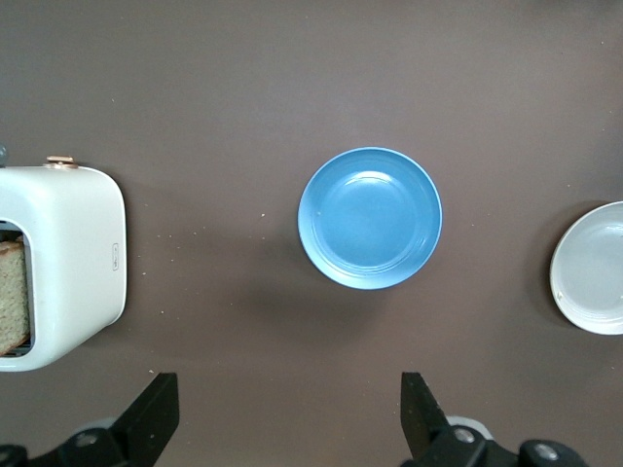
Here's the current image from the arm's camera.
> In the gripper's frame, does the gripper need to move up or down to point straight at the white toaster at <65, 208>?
up
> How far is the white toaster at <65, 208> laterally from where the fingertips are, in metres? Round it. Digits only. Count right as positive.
-0.26
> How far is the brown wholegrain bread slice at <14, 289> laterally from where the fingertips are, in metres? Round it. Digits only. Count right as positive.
-0.30
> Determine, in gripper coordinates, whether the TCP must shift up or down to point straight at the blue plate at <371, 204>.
up
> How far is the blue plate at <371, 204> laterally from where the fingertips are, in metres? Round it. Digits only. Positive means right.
0.09
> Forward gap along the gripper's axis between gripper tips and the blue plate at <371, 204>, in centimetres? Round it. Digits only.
38
